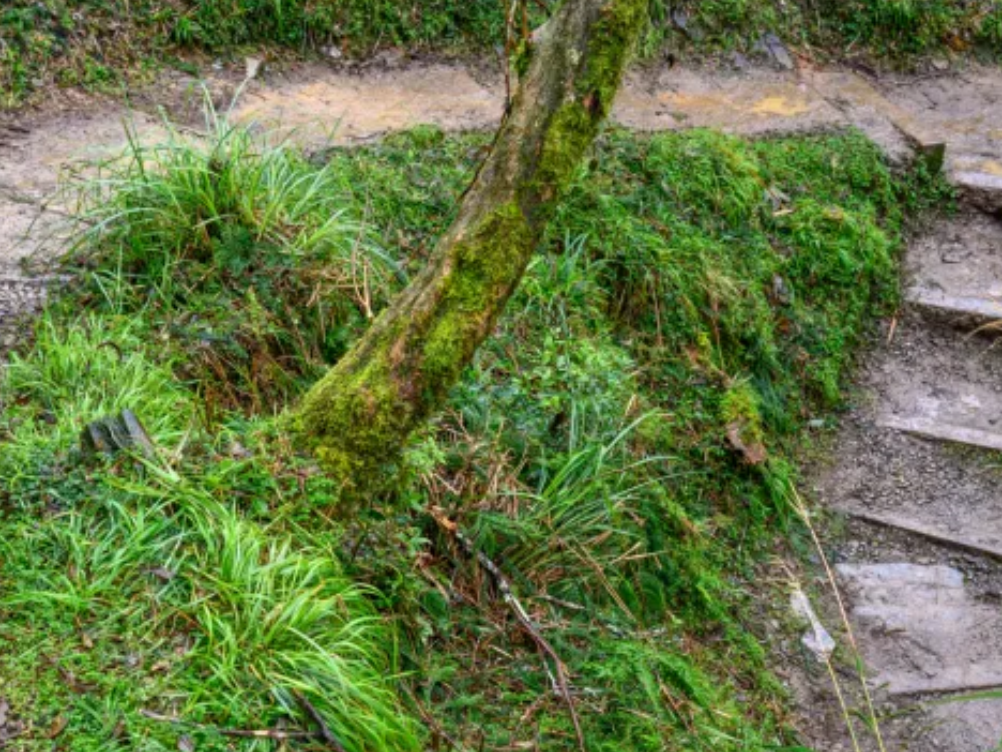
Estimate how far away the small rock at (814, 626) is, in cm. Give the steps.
Edges: (790, 593), (830, 658)
True span ≈ 27.2 cm
Span in pixels = √((830 − 790)² + (658 − 593)²) = 76 px
Focal length ≈ 1230 px
Distance = focal length × true span ÷ span in pixels = 1230 × 27.2 ÷ 76 = 440.2 cm
